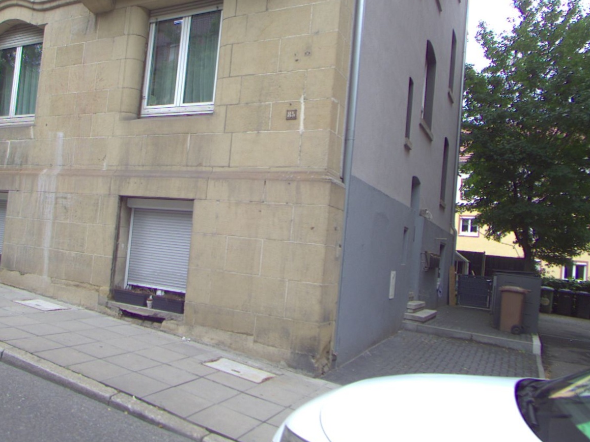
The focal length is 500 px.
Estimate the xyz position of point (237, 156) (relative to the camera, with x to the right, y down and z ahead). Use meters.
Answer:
(-0.80, -0.86, 6.86)

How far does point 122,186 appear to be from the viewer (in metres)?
7.52

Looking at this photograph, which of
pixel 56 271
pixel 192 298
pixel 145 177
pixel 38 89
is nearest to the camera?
pixel 192 298

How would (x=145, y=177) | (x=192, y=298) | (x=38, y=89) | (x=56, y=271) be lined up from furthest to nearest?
(x=38, y=89) → (x=56, y=271) → (x=145, y=177) → (x=192, y=298)

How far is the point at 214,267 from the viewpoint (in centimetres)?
676

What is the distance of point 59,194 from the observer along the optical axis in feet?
26.4

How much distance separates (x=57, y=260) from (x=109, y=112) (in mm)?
2509

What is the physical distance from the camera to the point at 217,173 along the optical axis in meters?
6.93

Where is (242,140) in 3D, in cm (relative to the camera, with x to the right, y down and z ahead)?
(-74, -106, 686)

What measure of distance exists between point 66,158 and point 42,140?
2.43 ft

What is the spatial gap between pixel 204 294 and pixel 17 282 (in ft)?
12.9

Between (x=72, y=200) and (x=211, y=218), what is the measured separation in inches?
109

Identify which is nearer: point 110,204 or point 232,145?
point 232,145

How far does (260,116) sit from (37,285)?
4.77m

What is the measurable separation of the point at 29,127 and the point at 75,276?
116 inches

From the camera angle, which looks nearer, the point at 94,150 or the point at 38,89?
the point at 94,150

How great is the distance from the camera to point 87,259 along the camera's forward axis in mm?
7673

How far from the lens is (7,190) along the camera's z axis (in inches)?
344

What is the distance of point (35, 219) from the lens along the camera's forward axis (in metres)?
8.24

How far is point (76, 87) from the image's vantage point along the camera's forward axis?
8241 mm

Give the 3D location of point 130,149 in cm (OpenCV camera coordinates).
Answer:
(-259, -107, 762)

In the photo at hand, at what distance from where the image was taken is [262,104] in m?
6.78

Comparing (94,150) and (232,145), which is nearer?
(232,145)
